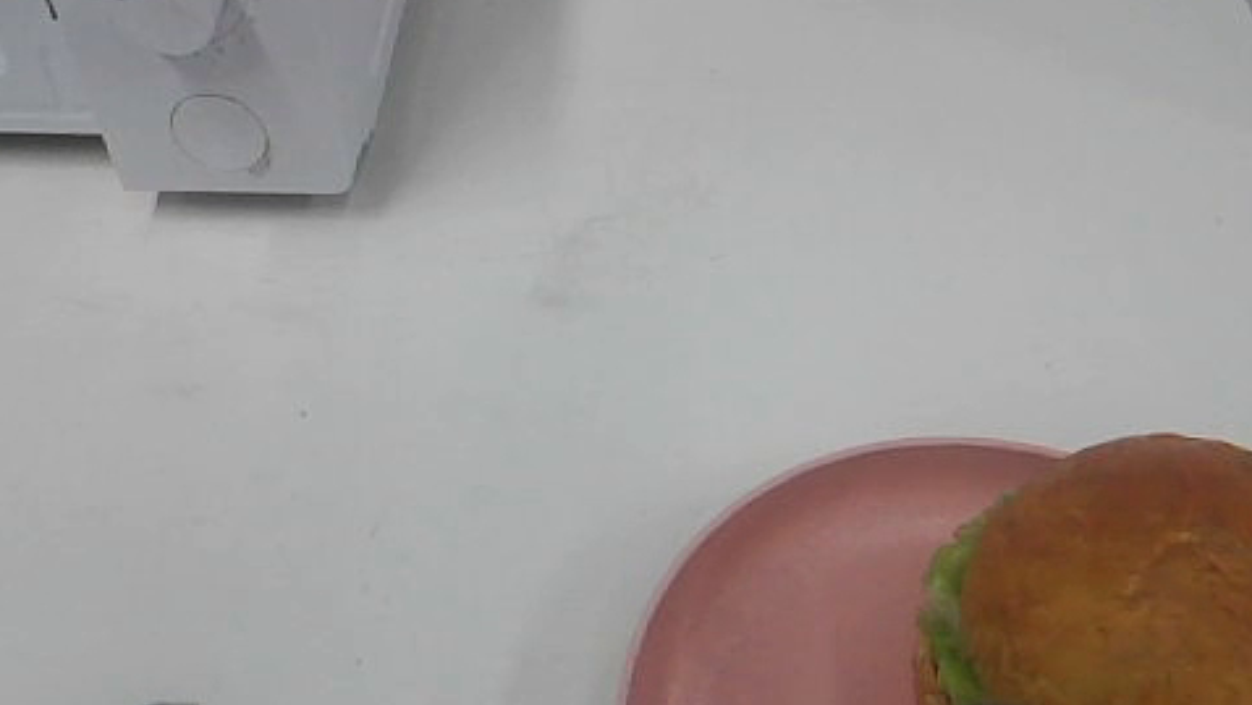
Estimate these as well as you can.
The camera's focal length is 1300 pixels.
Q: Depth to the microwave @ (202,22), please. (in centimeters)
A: Around 44.3cm
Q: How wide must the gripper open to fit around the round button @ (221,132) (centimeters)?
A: Around 3.5cm
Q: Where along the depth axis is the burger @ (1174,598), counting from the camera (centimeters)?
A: Around 29.9cm
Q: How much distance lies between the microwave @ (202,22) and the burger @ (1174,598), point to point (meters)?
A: Around 0.348m
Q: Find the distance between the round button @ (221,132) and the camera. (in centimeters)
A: Around 49.7cm
